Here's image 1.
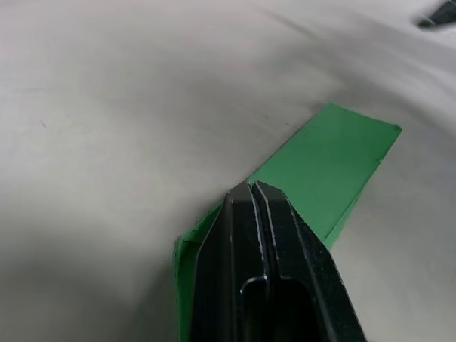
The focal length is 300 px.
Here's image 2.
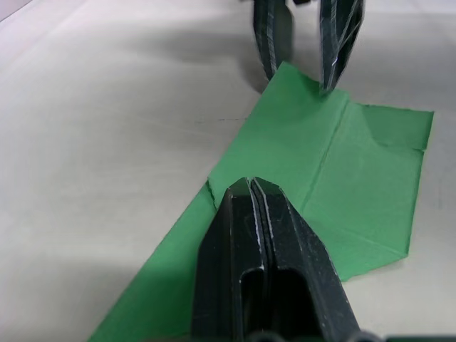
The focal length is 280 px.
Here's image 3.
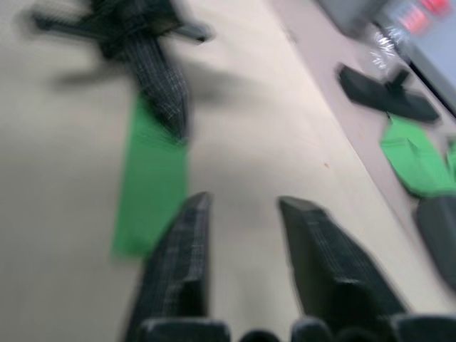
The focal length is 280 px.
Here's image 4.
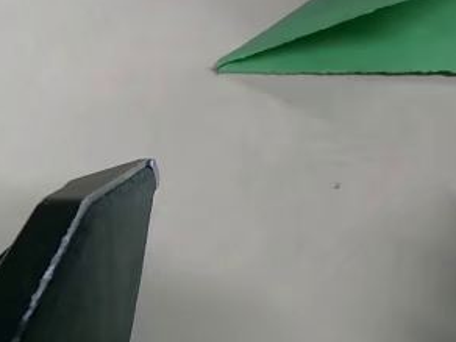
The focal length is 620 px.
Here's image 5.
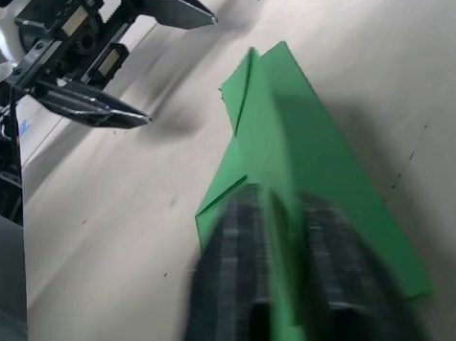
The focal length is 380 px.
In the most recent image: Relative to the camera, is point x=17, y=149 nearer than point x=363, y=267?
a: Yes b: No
b
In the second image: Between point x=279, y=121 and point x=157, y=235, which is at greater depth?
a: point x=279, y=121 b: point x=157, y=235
a
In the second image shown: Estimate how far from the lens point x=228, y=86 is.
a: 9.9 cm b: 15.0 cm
b
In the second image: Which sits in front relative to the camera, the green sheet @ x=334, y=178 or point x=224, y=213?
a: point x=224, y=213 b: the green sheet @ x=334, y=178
a
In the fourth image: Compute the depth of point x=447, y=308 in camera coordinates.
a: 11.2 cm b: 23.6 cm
a
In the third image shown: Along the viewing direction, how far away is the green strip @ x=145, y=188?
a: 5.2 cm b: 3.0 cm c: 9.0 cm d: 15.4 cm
d
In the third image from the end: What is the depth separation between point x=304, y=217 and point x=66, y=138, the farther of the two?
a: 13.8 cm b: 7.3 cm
b
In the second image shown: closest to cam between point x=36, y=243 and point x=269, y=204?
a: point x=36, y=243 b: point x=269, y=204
b
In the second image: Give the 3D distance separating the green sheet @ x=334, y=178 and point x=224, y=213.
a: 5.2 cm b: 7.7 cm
a
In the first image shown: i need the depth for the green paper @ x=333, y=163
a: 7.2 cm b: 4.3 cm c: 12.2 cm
c
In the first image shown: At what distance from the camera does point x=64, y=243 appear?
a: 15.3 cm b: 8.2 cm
b
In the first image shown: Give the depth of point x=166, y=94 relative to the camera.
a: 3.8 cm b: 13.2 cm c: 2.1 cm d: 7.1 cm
b
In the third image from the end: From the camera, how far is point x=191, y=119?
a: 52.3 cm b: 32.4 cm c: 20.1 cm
c
